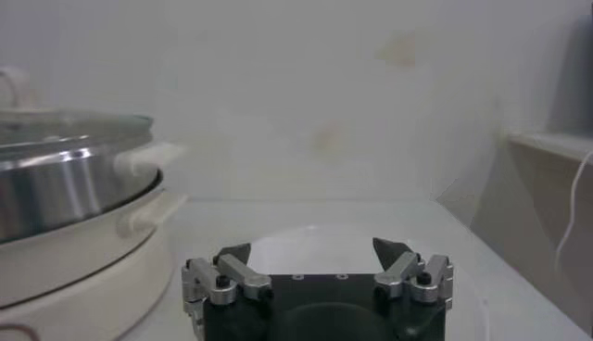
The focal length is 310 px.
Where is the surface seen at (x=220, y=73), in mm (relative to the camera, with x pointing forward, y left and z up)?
(629, 161, 212)

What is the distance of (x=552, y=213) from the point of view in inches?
27.85

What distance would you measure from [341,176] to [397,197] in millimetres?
140

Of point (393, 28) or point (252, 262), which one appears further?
point (393, 28)

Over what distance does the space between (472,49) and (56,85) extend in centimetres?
86.2

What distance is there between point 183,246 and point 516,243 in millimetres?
754

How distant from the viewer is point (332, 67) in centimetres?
62.4

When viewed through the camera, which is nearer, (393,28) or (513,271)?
(513,271)

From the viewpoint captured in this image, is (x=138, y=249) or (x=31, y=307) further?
(x=138, y=249)

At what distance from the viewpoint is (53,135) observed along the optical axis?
257 millimetres

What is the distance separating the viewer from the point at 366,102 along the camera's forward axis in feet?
2.112

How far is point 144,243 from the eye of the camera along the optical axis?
0.353 metres

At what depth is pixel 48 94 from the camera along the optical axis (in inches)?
25.07

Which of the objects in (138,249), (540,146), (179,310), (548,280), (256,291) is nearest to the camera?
(256,291)

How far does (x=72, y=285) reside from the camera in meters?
0.280

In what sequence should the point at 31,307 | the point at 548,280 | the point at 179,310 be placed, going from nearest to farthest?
the point at 31,307, the point at 179,310, the point at 548,280

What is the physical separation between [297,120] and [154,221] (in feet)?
1.344

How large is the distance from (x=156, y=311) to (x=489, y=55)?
738 mm

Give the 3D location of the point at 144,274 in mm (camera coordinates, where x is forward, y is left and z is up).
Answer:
(346, 177, -112)

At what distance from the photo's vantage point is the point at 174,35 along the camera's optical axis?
1.997ft

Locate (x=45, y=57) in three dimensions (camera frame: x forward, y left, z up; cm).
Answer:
(61.7, 51.7, 24.2)

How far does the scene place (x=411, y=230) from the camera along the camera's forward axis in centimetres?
56.5

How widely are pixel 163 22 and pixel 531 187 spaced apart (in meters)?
0.872
